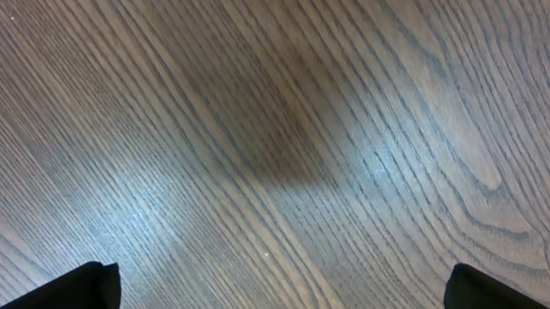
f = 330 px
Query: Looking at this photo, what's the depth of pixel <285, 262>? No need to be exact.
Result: about 0.22 m
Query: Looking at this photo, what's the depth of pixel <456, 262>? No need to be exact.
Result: about 0.21 m
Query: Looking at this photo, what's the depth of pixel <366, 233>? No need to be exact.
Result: about 0.21 m
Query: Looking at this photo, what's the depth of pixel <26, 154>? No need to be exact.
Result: about 0.21 m
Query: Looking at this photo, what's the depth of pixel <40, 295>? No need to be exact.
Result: about 0.07 m
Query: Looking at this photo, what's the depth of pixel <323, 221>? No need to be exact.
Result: about 0.21 m
